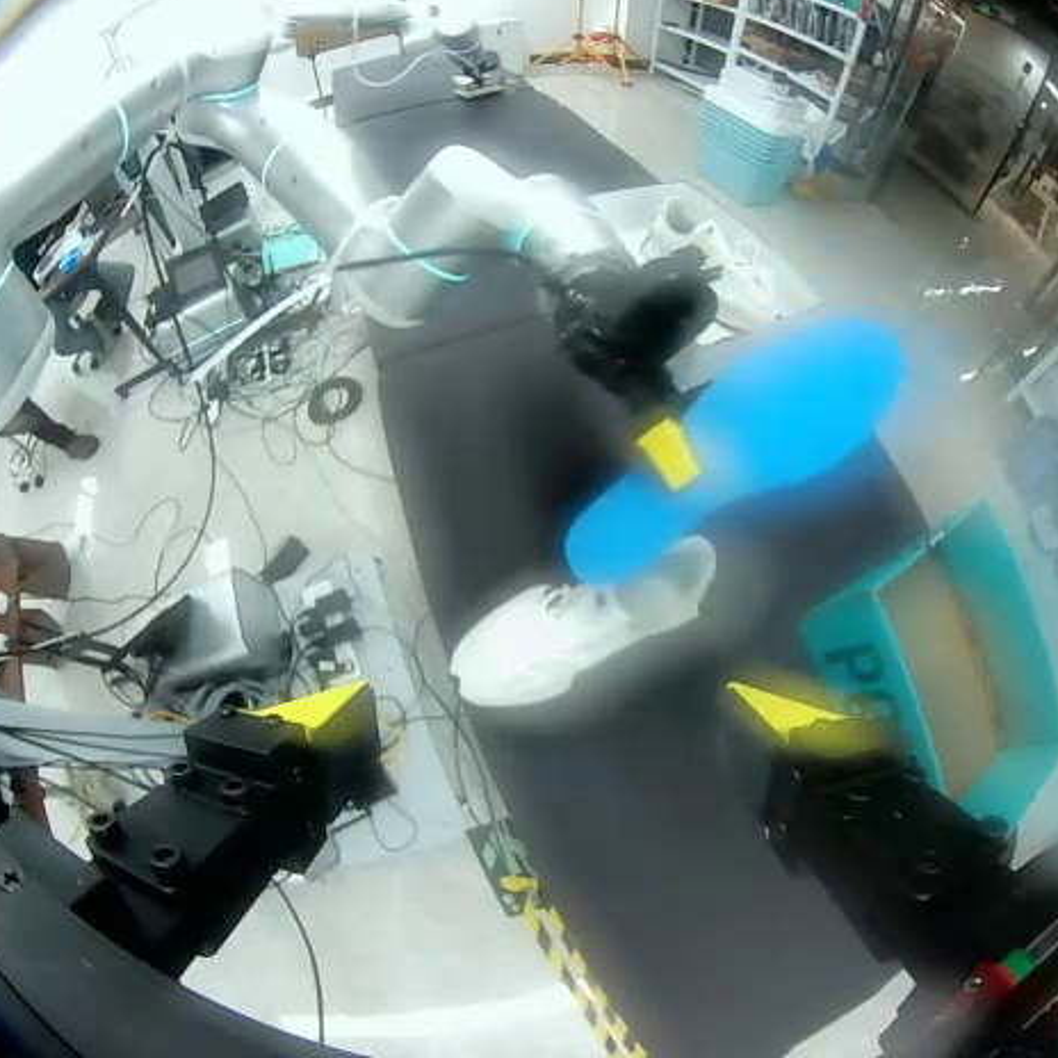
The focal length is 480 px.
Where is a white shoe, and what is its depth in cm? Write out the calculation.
Position in the image: (521, 657)
Endpoints: (459, 690), (710, 546)
Apparent size = √((710 - 459)² + (690 - 546)²) = 289 px
Physical size ≈ 28.1 cm
Distance from the camera = focal length · physical size / apparent size = 480 · 28.1 / 289 = 46.7 cm
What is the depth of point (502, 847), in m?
1.040
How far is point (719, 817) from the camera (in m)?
0.444
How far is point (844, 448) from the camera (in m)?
0.223
